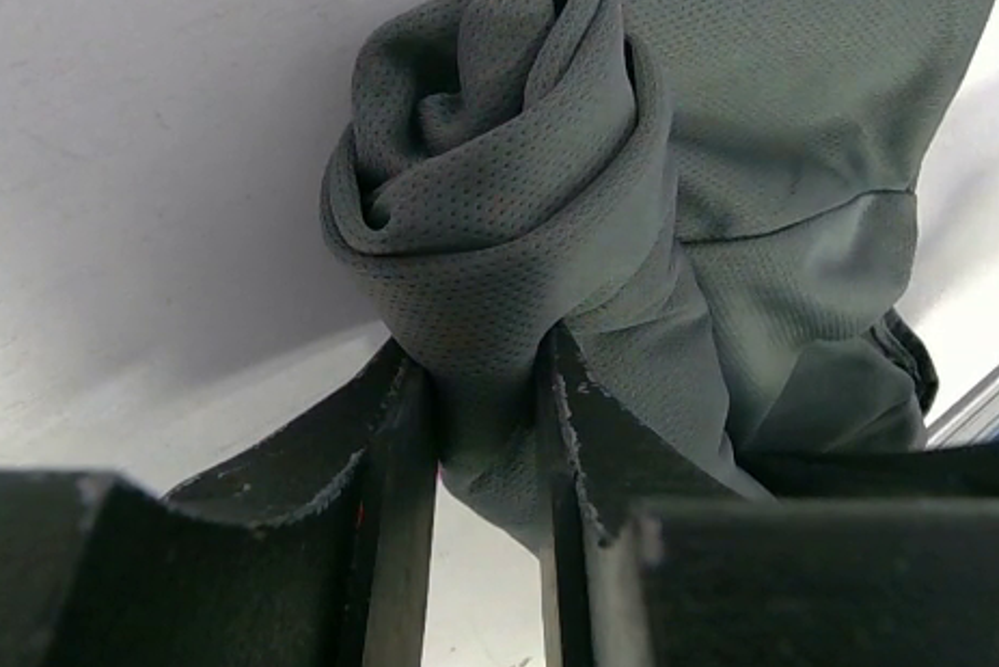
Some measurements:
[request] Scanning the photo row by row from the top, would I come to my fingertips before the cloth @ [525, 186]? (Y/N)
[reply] N.
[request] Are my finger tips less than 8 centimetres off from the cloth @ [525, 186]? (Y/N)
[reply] Y.
